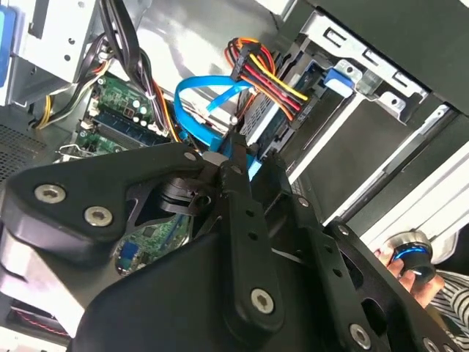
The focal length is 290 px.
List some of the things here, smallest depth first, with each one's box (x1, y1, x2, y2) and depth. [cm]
black cable bundle: [100, 0, 170, 131], 19.1 cm
black cable bundle: [77, 34, 106, 82], 23.3 cm
green circuit board: [98, 74, 152, 122], 32.0 cm
green circuit board: [75, 130, 126, 155], 35.1 cm
green circuit board: [122, 215, 189, 263], 43.7 cm

